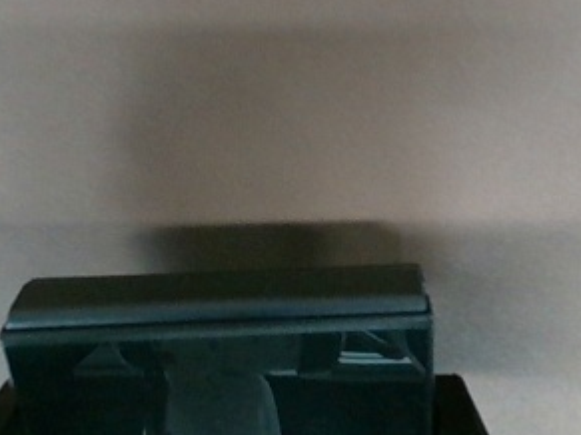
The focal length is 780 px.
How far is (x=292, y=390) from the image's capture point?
13.7 cm

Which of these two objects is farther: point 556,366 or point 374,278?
point 556,366

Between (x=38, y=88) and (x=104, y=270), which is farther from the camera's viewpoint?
(x=104, y=270)

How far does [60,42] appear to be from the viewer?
5.15 inches

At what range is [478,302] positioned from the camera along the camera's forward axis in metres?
0.16

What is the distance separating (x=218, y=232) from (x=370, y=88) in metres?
0.04

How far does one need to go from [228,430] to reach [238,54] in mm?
66

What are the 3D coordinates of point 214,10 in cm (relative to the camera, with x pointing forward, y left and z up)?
(12.5, 1.3, 3.4)

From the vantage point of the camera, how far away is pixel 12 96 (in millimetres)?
138

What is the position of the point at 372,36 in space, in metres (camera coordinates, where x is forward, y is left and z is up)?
(0.126, -0.014, 0.030)

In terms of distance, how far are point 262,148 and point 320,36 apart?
2.4 centimetres

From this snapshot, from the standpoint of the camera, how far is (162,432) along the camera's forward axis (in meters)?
0.14

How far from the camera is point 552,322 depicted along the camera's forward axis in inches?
6.25

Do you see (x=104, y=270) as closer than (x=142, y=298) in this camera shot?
No

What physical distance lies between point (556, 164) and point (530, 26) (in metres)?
0.03

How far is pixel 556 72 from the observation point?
0.13m

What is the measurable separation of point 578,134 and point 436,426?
58 millimetres

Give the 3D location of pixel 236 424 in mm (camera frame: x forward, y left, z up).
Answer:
(141, 9, -36)

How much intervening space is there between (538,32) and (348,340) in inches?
2.34

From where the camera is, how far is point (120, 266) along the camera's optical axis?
0.16 m

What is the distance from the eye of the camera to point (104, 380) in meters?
0.14
